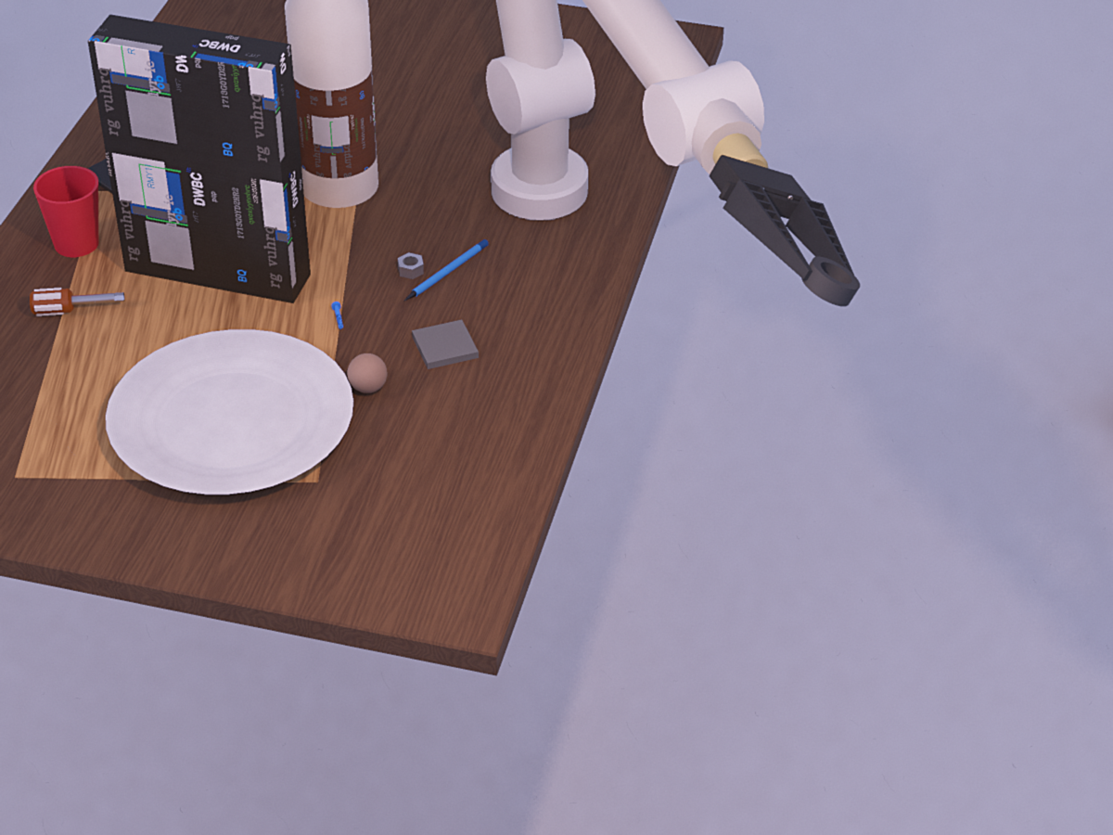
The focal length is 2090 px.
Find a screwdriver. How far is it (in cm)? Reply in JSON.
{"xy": [66, 301], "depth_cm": 217.1}
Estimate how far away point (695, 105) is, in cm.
200.7
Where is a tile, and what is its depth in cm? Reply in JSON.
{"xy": [444, 344], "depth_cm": 214.8}
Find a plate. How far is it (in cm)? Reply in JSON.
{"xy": [229, 411], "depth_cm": 207.3}
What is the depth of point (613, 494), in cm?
310.1
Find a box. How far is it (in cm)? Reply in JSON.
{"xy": [203, 156], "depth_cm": 210.4}
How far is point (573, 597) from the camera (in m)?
2.947
